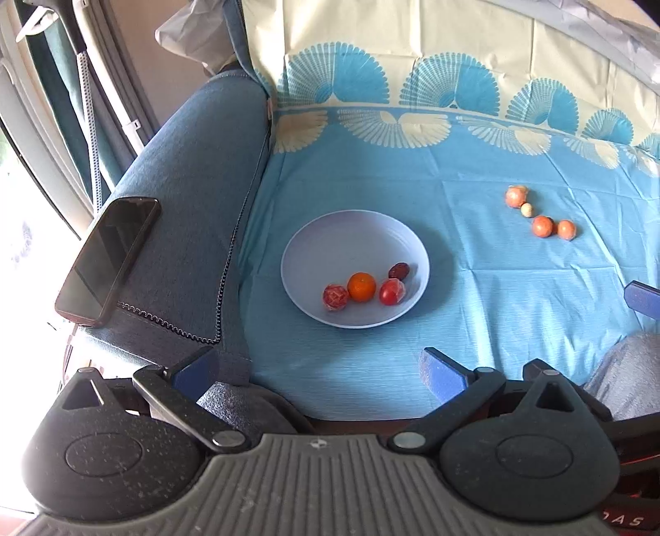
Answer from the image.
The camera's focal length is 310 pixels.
The actual distance between the spot at (225,71) and the spot at (526,166) is close to 75.0 centimeters.
Comparing the spot at (500,112) and the spot at (467,261), the more distant object is the spot at (500,112).
Taking depth into account, the spot at (500,112) and the spot at (240,57) are 66.6 centimeters apart.
The estimated depth of the spot at (212,195) from the camera is 39.1 centimeters.
From the camera's viewpoint, the closer of the spot at (526,166) and the spot at (225,71) is the spot at (526,166).
In this image, the depth of the spot at (373,500) is roughly 4.3 centimeters.
